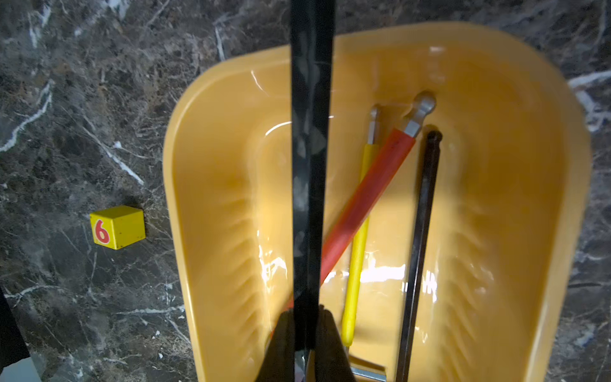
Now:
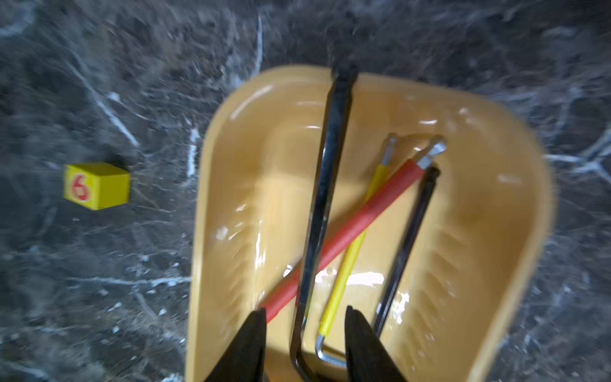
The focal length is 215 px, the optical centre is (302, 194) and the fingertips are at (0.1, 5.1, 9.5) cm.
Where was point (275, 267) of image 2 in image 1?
[284, 278]
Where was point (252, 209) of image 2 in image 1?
[247, 222]
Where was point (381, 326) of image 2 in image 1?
[411, 328]
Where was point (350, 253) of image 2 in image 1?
[356, 248]
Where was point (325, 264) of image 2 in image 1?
[329, 267]
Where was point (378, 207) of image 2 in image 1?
[373, 193]
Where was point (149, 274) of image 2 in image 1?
[176, 300]
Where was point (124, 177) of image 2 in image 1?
[138, 215]
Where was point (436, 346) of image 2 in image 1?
[480, 348]
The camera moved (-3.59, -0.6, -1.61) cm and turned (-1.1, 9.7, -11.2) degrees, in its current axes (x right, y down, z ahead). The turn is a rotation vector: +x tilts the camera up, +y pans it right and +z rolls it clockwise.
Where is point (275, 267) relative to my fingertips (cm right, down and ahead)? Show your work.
Match in image 1: (284, 278)
Lens distortion: small
Without the rotation = (284, 278) rotated by (1.1, -9.7, 11.2) degrees = (231, 267)
Shift in x = 231 - 275 = -44 px
Pixels from centre = 231 - 302 = -71 px
Depth = (focal length * move right - pixels from centre * move ahead) / shift = (215 * (-3.59) - (-71) * (-1.61)) / (-44) = (-771.85 - 114.31) / (-44) = -886.16 / (-44) = 20.1 cm
Right of the camera ≈ -2.5 cm
Down from the camera ≈ 6.4 cm
Offset = (right, down, depth) - fingertips = (-2.5, 6.4, 20.1) - (0.1, 5.1, 9.5) = (-2.6, 1.3, 10.6) cm
Between the fingers? no
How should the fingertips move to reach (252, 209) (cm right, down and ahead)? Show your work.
Match in image 1: (247, 222)
Lens distortion: small
Without the rotation = (247, 222) rotated by (1.1, -9.7, 11.2) degrees = (202, 204)
Shift in x = 202 - 252 = -50 px
Pixels from centre = 202 - 302 = -100 px
Depth = (focal length * move right - pixels from centre * move ahead) / shift = (215 * (-3.59) - (-100) * (-1.61)) / (-50) = (-771.85 - 161) / (-50) = -932.85 / (-50) = 18.7 cm
Right of the camera = (x - centre x) * depth / focal length = (252 - 302) * 18.7 / 215 = -4.3 cm
Down from the camera = (y - centre y) * depth / focal length = (209 - 194) * 18.7 / 215 = 1.3 cm
Offset = (right, down, depth) - fingertips = (-4.3, 1.3, 18.7) - (0.1, 5.1, 9.5) = (-4.4, -3.8, 9.2) cm
Between the fingers? no
